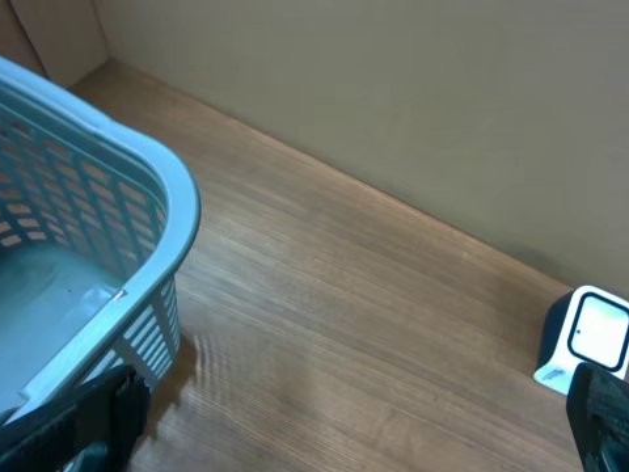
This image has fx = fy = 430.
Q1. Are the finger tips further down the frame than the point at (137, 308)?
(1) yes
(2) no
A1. 1

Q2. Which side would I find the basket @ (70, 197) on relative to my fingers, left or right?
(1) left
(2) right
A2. 1

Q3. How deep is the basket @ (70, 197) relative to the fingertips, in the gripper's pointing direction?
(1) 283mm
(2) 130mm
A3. 1

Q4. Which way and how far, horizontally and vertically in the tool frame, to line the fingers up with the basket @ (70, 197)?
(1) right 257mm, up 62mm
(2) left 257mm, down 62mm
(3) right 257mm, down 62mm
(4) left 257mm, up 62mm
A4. 2

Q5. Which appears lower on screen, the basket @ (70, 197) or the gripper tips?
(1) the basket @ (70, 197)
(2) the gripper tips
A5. 2

